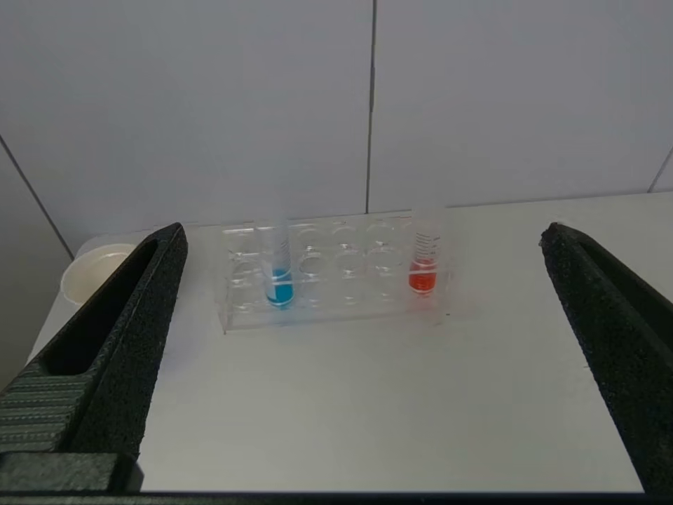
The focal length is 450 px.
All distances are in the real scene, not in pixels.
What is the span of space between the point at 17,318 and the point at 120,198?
364mm

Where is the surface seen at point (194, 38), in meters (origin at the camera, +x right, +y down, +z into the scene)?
(-0.137, -0.206, 0.429)

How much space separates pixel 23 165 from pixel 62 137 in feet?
0.226

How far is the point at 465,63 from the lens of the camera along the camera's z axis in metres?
0.478

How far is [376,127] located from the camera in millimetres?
518

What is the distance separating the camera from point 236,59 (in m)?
0.447

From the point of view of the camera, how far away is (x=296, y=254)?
544 millimetres

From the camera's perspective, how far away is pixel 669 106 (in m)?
0.546

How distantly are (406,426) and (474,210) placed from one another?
332mm

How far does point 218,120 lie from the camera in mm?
492

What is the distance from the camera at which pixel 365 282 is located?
1.711 feet

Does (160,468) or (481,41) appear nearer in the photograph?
(160,468)

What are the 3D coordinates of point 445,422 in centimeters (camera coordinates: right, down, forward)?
(9.8, 15.3, 41.0)

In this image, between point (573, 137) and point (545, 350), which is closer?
point (545, 350)

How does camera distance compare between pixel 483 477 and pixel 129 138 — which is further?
pixel 129 138

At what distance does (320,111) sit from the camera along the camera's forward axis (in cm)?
49.6

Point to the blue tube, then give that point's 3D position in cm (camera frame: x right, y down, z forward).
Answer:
(281,285), at (-5.6, 3.3, 45.8)

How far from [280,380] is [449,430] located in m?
0.163
